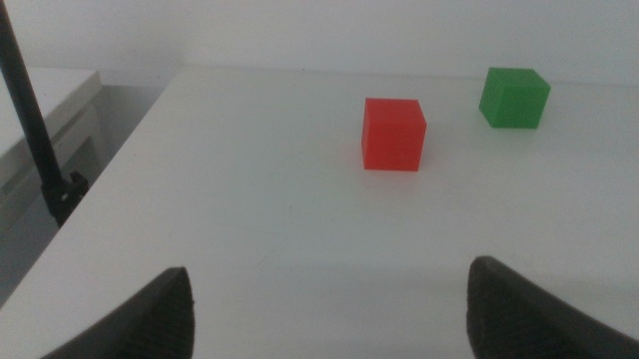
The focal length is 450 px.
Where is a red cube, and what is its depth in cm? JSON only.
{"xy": [393, 135], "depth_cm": 40.4}
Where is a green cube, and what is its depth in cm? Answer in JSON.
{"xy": [513, 98], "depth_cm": 48.4}
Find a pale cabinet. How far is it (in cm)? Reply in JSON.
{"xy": [54, 101], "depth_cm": 54.0}
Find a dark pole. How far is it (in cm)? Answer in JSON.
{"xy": [30, 125], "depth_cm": 43.6}
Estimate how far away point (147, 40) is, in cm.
62.0
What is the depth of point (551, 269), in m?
0.325
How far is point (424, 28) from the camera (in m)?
0.593
